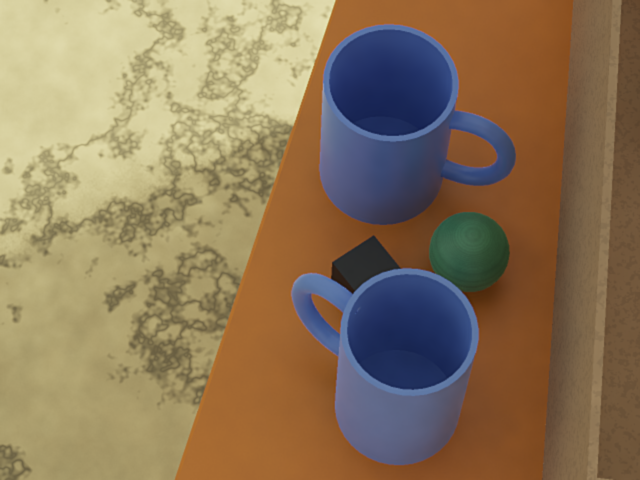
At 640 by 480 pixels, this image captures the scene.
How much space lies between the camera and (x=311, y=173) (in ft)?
3.295

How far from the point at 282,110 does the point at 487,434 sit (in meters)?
1.086

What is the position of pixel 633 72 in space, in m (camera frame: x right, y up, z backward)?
(0.179, 0.096, -1.033)

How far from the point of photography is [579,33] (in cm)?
99.8

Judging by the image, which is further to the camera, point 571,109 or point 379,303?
point 571,109

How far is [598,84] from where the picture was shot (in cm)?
87.6

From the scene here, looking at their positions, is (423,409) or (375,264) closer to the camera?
(423,409)

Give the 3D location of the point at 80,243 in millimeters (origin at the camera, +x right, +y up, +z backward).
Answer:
(-253, -4, -1915)

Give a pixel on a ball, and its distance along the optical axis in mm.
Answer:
(469, 251), 940 mm

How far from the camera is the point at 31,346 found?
186.3 cm

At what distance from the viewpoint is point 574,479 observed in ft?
2.607

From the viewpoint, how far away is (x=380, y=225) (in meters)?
0.991

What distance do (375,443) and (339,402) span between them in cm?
2.8

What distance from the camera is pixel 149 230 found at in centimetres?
192.3

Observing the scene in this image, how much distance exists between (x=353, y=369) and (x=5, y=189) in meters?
1.153

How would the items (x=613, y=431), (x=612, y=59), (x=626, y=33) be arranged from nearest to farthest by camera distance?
(x=612, y=59) < (x=613, y=431) < (x=626, y=33)

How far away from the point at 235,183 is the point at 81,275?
0.636 feet

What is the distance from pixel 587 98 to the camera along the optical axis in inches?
36.16
